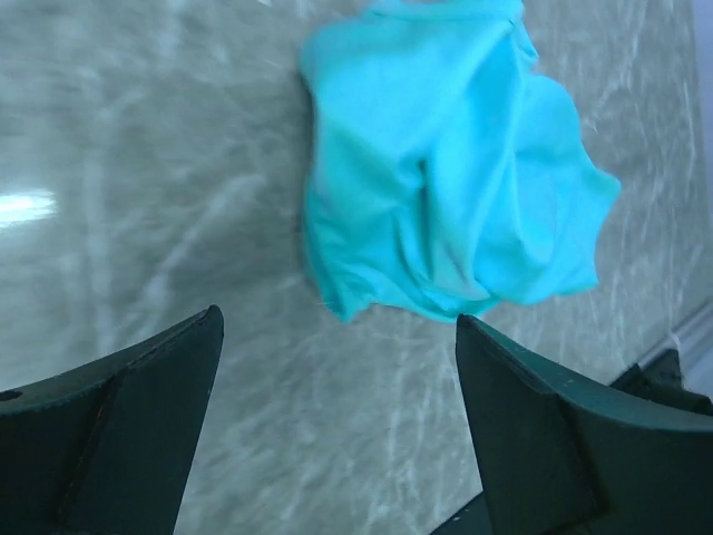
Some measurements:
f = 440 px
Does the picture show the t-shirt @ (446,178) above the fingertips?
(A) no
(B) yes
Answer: B
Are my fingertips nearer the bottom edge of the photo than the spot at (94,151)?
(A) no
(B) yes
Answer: B
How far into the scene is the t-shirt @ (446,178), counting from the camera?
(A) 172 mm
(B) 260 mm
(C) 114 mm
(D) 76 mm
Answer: B
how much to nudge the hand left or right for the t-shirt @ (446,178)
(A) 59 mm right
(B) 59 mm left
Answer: A
